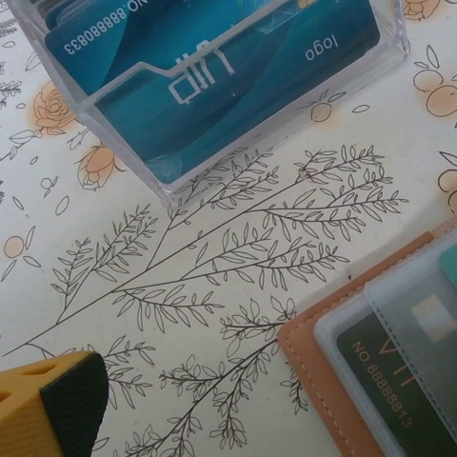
sideways offset of the dark credit card at (x=396, y=381) from fingertips (cm): right: 3
the dark credit card at (x=396, y=381) above/below tool axis (wrist cam) (cm): down: 1
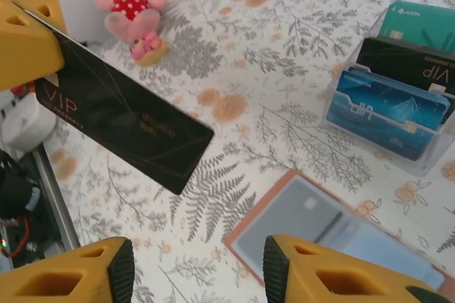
sideways offset of the open card holder at (x=318, y=221) from fingertips (cm): right: 11
the black card at (x=124, y=124) above/below tool axis (wrist cam) (cm): up: 2
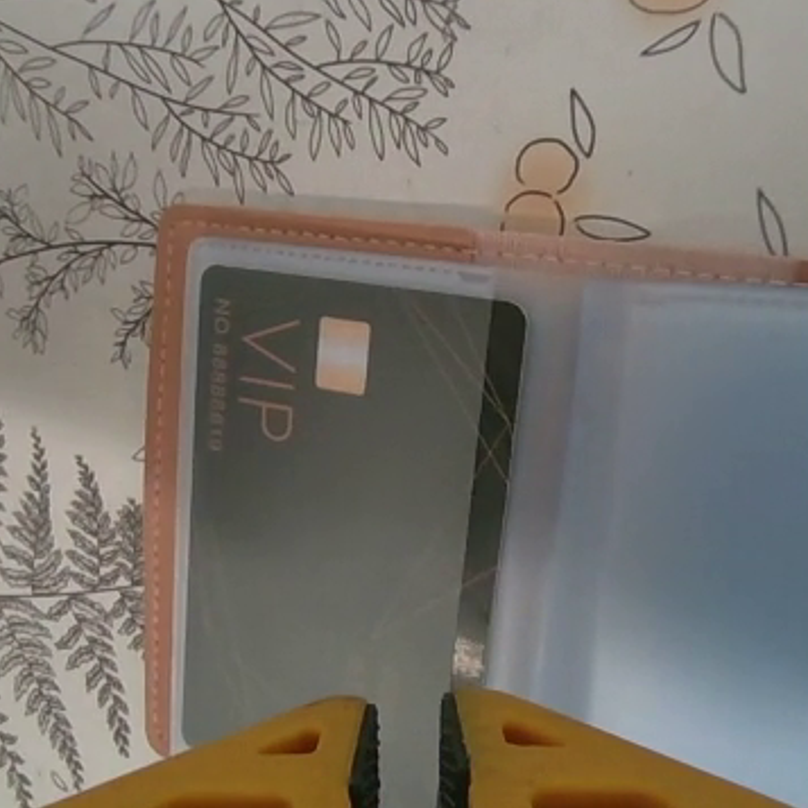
sideways offset of the open card holder at (x=768, y=526) from fingertips (cm): right: 4
the open card holder at (x=768, y=526) above/below tool axis (wrist cam) (cm): up: 1
